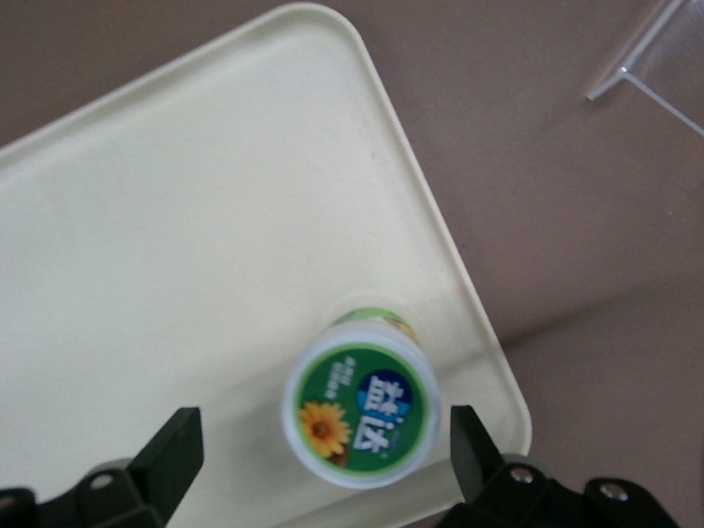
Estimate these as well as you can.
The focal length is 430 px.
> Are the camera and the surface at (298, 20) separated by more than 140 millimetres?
Yes.
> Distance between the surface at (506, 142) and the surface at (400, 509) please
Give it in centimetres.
20.0 centimetres.
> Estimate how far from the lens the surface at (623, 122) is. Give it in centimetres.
21.3 centimetres.
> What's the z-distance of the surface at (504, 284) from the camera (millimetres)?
219 millimetres.
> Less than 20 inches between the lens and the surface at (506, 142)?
Yes.
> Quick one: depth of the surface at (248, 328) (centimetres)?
22.7 centimetres.
